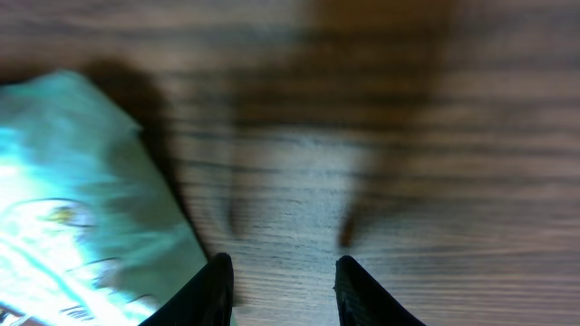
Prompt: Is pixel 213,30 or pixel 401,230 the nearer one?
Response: Pixel 213,30

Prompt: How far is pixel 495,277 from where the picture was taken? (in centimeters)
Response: About 9.8 cm

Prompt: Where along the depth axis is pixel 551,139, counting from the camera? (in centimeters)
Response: About 6.5 cm

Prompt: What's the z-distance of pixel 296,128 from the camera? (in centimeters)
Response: About 7.2 cm

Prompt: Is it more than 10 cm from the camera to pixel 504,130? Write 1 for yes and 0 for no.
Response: 0

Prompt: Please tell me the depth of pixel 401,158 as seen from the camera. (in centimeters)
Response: About 7.4 cm

